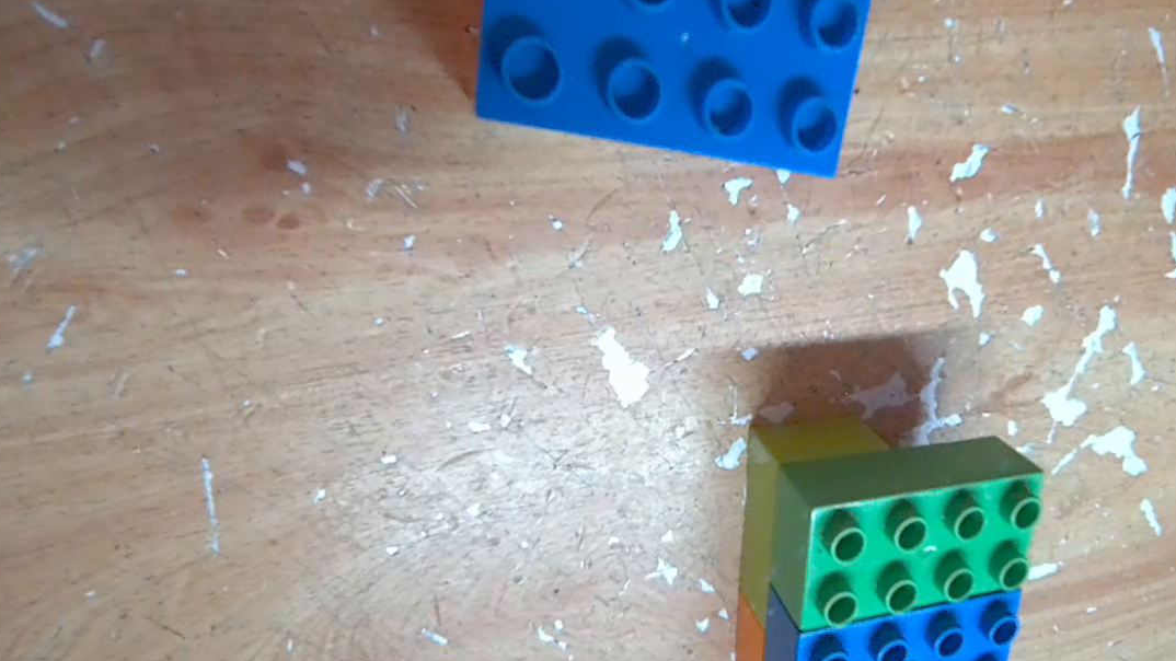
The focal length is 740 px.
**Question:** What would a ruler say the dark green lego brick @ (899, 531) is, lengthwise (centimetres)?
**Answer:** 6.5

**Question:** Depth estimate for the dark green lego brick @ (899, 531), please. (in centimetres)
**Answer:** 16.6

